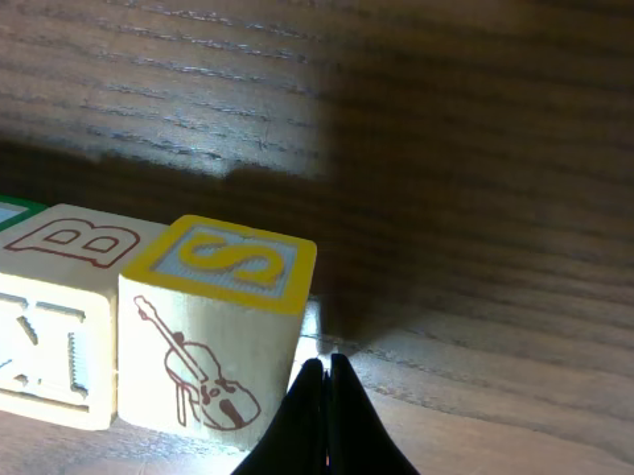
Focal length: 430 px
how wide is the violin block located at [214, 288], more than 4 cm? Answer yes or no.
no
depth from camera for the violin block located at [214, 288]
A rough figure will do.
7 cm
